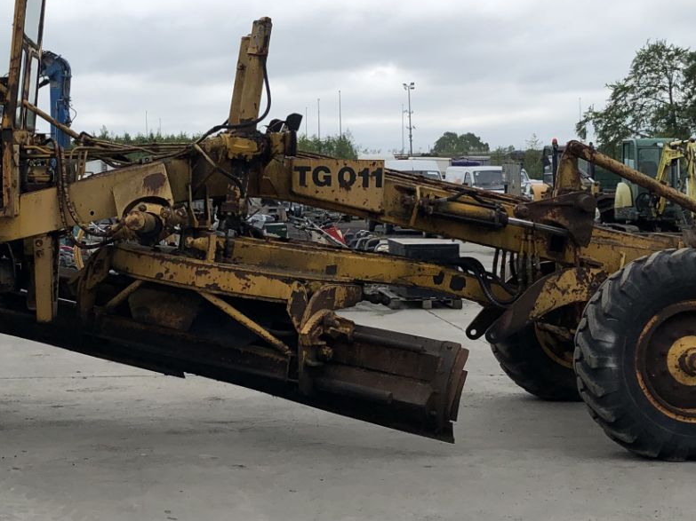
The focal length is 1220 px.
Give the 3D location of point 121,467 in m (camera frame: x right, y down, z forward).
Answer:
(-1.19, 1.09, 6.33)

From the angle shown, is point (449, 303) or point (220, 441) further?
point (449, 303)

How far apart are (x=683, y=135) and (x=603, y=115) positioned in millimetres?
7913

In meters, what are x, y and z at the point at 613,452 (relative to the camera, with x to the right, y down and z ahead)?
(1.45, 1.06, 6.99)

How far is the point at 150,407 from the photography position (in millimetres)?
8160

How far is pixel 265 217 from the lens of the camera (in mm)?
19300

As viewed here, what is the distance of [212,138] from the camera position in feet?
23.5

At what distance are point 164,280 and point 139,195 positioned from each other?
514 mm

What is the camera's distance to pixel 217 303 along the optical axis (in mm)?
6957

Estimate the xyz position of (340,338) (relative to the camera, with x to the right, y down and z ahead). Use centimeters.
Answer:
(-5, 44, 697)

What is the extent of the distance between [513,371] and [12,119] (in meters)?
3.88

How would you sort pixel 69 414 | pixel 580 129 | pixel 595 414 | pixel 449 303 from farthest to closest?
pixel 580 129 → pixel 449 303 → pixel 69 414 → pixel 595 414

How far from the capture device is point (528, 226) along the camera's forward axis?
24.4 ft

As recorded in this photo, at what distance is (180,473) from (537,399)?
3224 millimetres

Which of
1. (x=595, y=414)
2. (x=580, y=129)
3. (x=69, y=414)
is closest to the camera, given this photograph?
(x=595, y=414)

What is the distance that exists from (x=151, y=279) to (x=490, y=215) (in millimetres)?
2068

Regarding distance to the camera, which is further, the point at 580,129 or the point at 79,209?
the point at 580,129

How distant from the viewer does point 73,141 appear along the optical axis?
24.1 feet

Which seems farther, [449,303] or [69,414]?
[449,303]

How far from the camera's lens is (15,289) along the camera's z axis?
7.16 m

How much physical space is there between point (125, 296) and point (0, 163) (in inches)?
41.6

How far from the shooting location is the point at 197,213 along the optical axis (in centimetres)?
732

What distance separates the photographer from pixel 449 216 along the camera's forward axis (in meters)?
7.44
